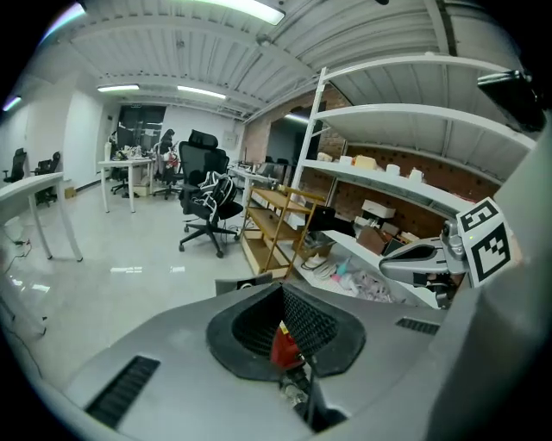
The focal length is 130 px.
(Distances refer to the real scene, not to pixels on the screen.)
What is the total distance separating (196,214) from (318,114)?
1312 mm

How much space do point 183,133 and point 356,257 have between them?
5576 millimetres

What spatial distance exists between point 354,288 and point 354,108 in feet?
4.064

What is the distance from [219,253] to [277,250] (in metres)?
0.562

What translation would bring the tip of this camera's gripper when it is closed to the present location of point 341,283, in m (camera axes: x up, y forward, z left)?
(-0.447, 0.792, -0.482)

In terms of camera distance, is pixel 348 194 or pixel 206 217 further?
pixel 348 194

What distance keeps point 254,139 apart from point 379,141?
3.621 metres

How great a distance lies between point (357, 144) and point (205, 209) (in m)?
1.599

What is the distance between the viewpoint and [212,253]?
1182mm

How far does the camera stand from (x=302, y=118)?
129.9 cm

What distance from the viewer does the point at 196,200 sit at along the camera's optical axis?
3.499ft

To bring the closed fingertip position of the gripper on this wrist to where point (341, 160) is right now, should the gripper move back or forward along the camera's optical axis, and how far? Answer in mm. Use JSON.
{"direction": "forward", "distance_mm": 694}

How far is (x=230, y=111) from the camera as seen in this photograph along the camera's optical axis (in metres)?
3.563

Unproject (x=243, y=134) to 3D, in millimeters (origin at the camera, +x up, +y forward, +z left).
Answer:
(3279, 4391, 1362)

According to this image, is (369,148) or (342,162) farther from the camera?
(369,148)

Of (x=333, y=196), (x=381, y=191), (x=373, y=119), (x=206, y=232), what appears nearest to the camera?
(x=373, y=119)

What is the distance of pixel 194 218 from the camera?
1717 millimetres

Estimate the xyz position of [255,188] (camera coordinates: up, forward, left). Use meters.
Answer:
(0.298, 1.189, 0.219)

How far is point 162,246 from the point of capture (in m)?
1.026

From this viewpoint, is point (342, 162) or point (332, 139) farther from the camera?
point (332, 139)

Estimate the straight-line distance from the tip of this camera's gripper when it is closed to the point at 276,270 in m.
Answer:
0.962

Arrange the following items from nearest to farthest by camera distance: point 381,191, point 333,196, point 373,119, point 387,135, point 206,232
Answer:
1. point 373,119
2. point 387,135
3. point 381,191
4. point 206,232
5. point 333,196

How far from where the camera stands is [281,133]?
1.675 m

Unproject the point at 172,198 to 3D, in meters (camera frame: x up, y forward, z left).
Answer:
(0.438, 2.207, 2.161)

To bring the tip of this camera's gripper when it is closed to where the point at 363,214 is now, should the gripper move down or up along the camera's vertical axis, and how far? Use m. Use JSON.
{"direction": "up", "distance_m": 0.095}

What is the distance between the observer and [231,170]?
2.646 meters

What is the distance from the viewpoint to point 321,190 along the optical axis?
1.649 meters
